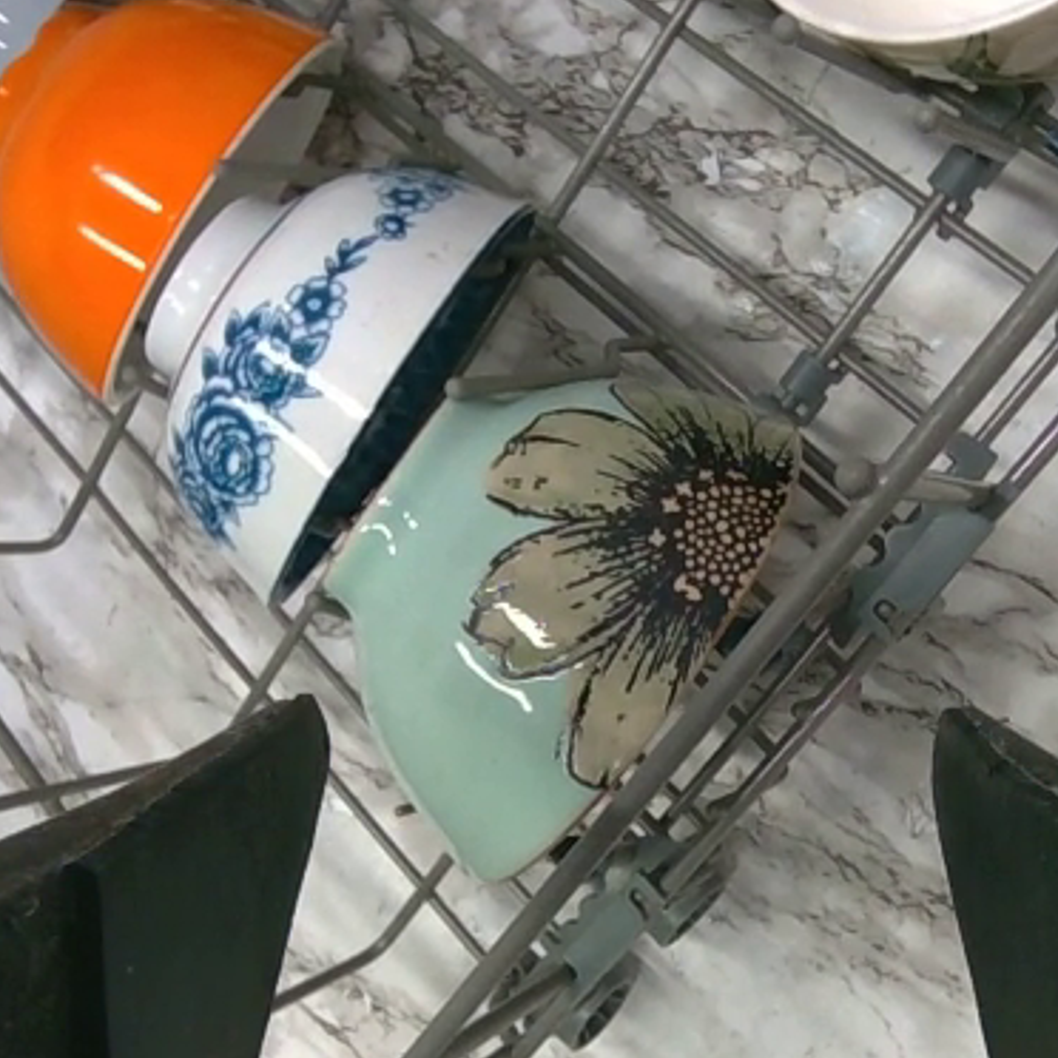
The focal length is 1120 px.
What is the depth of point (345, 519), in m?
0.238
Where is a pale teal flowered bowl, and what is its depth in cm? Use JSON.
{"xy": [547, 573], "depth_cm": 19.5}
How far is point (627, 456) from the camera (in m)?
0.204
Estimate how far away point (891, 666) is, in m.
0.306
